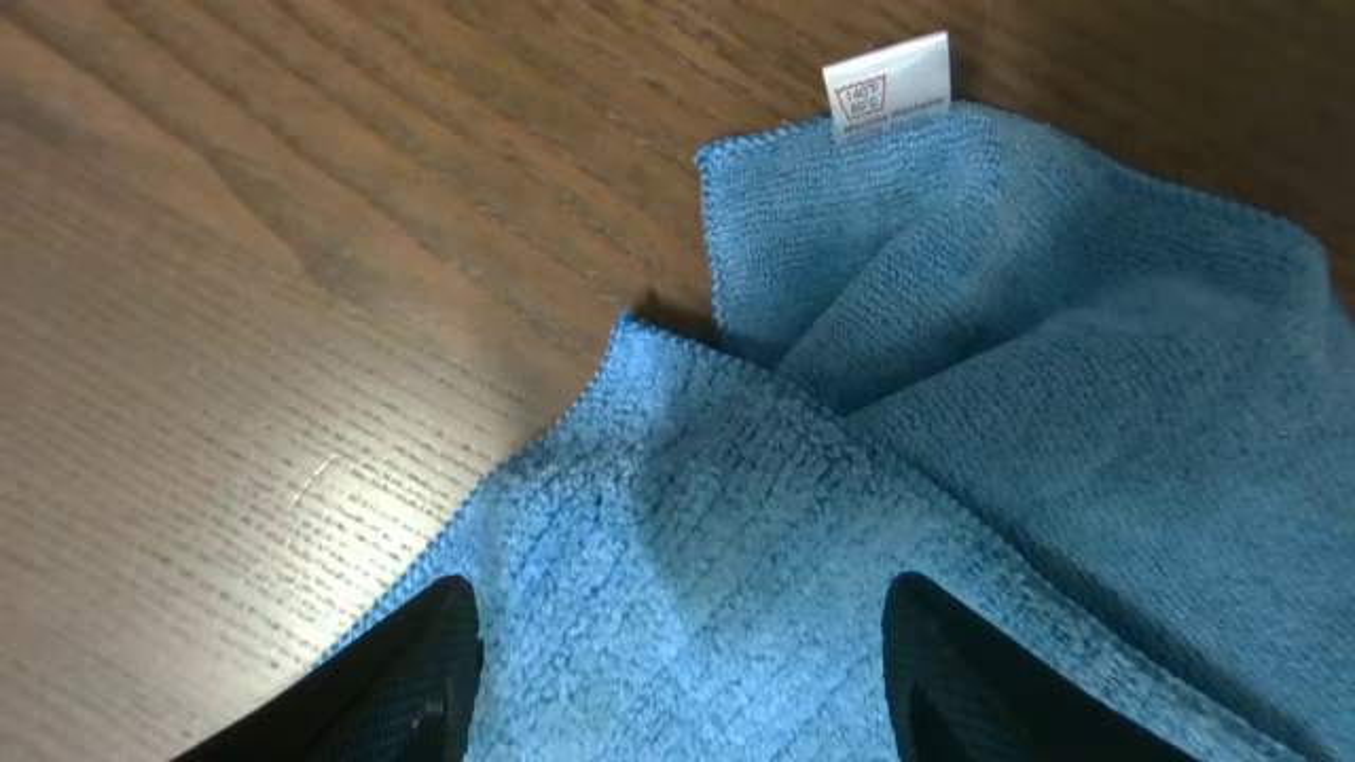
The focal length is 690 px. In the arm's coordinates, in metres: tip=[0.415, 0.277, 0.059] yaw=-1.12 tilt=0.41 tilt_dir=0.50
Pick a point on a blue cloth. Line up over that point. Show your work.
Blue cloth: pixel (1019, 409)
Going straight down, the gripper lands at: (676, 556)
Error right in the image ~ 0.067 m
Error up in the image ~ 0.028 m
Image right, in the arm's axes = (cos(yaw), sin(yaw)) = (cos(-1.12), sin(-1.12)) = (0.436, -0.900)
Image up, in the arm's axes = (-sin(yaw), cos(yaw)) = (0.900, 0.436)
Move = error right * image right + error up * image up = 0.067 * (0.436, -0.900) + 0.028 * (0.900, 0.436) = (0.054, -0.048) m
Goal = tip + move = (0.415, 0.277) + (0.054, -0.048) = (0.469, 0.229) m
Distance to move = sqrt(0.054**2 + (-0.048)**2) = 0.072 m
Already lined up (within 0.02 m)? 0.072 >= 0.02, so no
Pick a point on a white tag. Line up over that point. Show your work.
White tag: pixel (892, 83)
Going straight down, the gripper lands at: (676, 556)
Error right in the image ~ 0.045 m
Error up in the image ~ 0.096 m
Image right, in the arm's axes = (cos(yaw), sin(yaw)) = (cos(-1.12), sin(-1.12)) = (0.436, -0.900)
Image up, in the arm's axes = (-sin(yaw), cos(yaw)) = (0.900, 0.436)
Move = error right * image right + error up * image up = 0.045 * (0.436, -0.900) + 0.096 * (0.900, 0.436) = (0.106, 0.001) m
Goal = tip + move = (0.415, 0.277) + (0.106, 0.001) = (0.521, 0.278) m
Distance to move = sqrt(0.106**2 + 0.001**2) = 0.106 m
Already lined up (within 0.02 m)? 0.106 >= 0.02, so no
